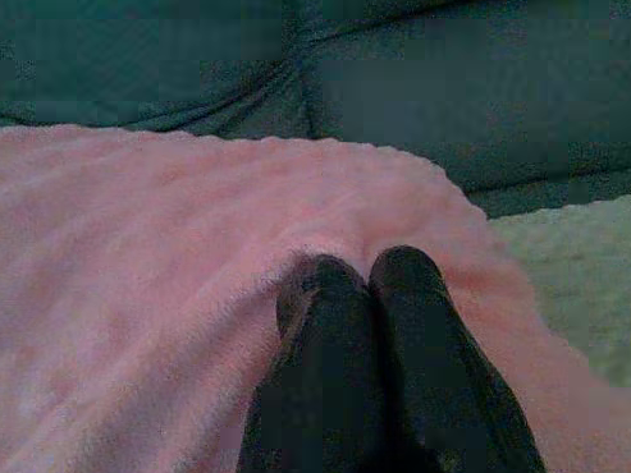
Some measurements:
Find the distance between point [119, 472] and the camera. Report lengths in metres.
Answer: 0.080 metres.
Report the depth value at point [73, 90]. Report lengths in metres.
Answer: 0.610 metres.
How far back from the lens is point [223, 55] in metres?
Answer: 0.629 metres.
